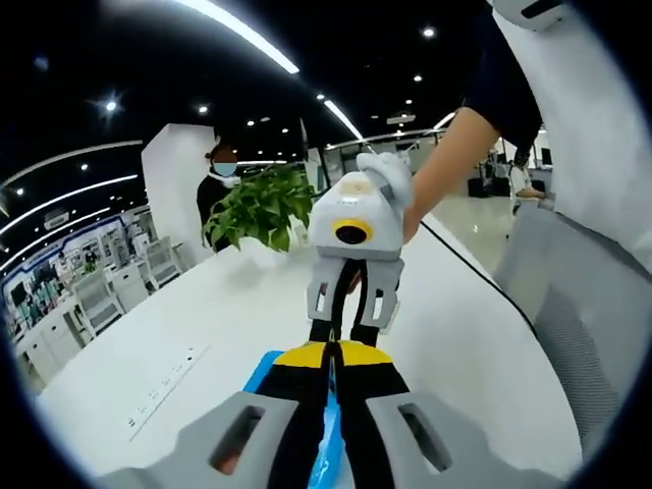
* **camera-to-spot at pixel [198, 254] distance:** 2.5 metres.
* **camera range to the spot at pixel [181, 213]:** 2.4 metres.
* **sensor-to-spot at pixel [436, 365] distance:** 0.2 metres.
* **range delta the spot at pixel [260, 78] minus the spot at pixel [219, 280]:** 1.7 metres.
